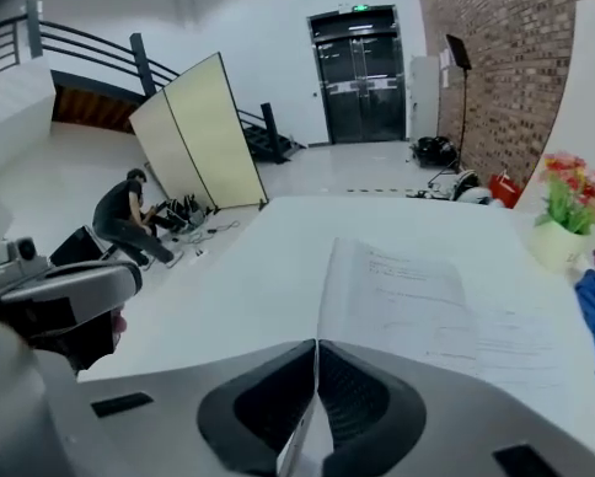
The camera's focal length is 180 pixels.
Q1. The spot at pixel (229, 101) closer than the cover @ (328, 300)?
A1. no

Q2. What depth would a depth sensor at the camera report for the spot at pixel (150, 293)? (in centimeters)
A2. The depth is 166.9 cm.

Q3. Estimate depth: the spot at pixel (245, 279). (in centimeters)
A3. Close to 31.4 cm.

Q4. Estimate the distance from the camera to the spot at pixel (472, 135). (in centimeters)
A4. Somewhere near 152.4 cm.

Q5. How far away from the viewer does the spot at pixel (218, 135) sit? (in centimeters)
A5. It's about 194.9 cm away.

Q6. Estimate the real-world distance between the spot at pixel (229, 101) and the cover @ (328, 300). (in centimeters)
A6. Best guess: 220.7 cm.

Q7. how far is the spot at pixel (218, 135) from the spot at pixel (150, 293) in real life
(in centimeters)
A7. Close to 185.7 cm.

Q8. Give me the range from the camera to the spot at pixel (385, 201). (in centimeters)
A8. Roughly 39.9 cm from the viewpoint.

